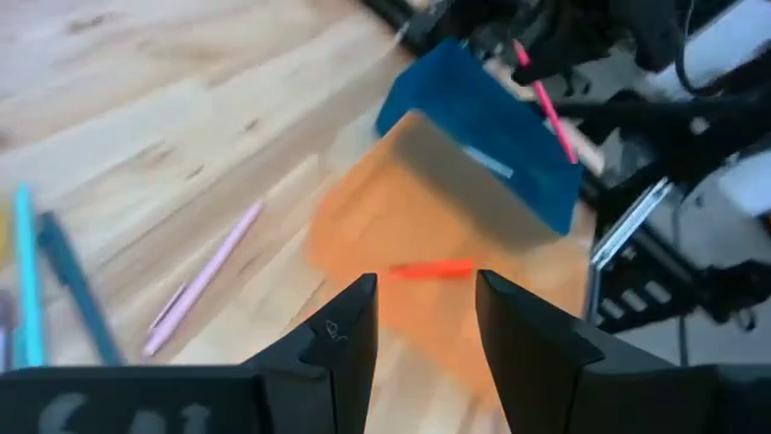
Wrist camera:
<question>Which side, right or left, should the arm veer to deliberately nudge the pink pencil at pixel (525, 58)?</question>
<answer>right</answer>
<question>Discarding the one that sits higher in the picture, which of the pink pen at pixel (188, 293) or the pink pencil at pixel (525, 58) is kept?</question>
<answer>the pink pen</answer>
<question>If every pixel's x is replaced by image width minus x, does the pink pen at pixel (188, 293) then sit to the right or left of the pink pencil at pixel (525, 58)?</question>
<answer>right</answer>
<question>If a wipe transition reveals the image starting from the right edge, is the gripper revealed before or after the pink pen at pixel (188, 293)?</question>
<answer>before</answer>
